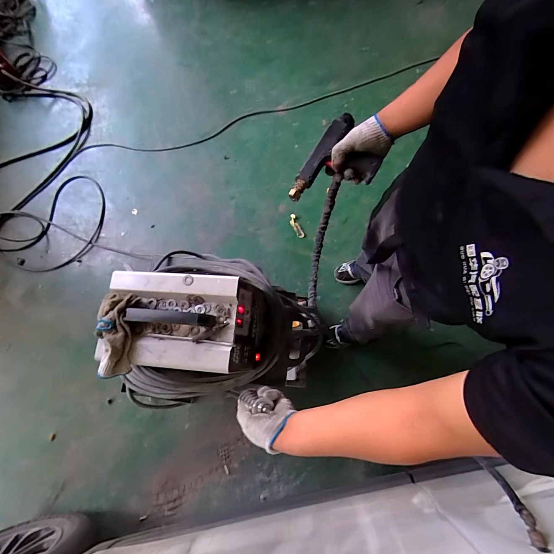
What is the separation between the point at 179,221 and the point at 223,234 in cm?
27.1

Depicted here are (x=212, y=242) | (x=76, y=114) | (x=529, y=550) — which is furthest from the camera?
(x=76, y=114)

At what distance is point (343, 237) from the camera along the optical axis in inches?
59.89

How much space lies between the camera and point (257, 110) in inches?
67.68

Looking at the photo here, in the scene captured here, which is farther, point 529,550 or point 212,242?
point 212,242

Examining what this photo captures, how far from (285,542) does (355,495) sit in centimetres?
29.1

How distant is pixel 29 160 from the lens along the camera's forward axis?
177.4cm

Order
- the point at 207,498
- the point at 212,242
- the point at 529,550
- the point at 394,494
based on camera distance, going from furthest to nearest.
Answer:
the point at 212,242
the point at 207,498
the point at 394,494
the point at 529,550

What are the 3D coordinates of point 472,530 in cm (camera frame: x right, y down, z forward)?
(42.6, 55.4, 63.0)

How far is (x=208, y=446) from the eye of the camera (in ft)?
4.377

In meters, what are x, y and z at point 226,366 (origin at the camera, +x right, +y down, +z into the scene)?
(-0.107, 0.190, 0.609)

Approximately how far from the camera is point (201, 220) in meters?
1.660

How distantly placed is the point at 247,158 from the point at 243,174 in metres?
0.095

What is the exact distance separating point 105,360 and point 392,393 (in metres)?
0.560

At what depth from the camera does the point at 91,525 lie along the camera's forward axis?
127.2 cm

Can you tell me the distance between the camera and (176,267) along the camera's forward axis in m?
0.846

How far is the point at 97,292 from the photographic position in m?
1.617

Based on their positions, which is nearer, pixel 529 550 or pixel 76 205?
pixel 529 550

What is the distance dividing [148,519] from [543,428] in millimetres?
1599

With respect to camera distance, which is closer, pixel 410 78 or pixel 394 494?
pixel 394 494

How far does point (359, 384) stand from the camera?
54.21 inches

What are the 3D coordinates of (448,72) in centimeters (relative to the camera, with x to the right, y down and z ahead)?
(28.2, -33.6, 47.4)

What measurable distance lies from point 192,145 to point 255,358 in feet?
4.795
